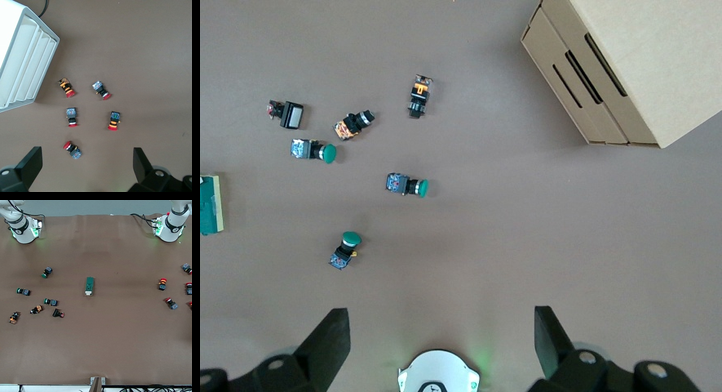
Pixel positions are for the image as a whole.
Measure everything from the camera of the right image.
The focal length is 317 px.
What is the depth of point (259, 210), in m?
0.679
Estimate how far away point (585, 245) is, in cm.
67.5
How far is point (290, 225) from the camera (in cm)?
68.4
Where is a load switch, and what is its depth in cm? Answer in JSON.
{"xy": [209, 204], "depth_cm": 64.9}
